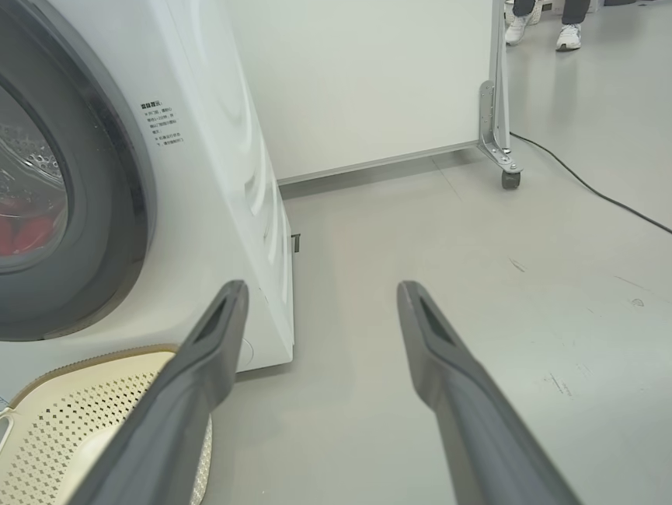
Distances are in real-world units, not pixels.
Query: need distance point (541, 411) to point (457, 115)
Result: approximately 66.6 cm
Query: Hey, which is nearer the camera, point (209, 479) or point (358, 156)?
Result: point (209, 479)
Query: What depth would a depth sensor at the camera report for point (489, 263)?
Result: approximately 68.3 cm
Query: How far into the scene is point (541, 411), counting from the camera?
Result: approximately 46.5 cm
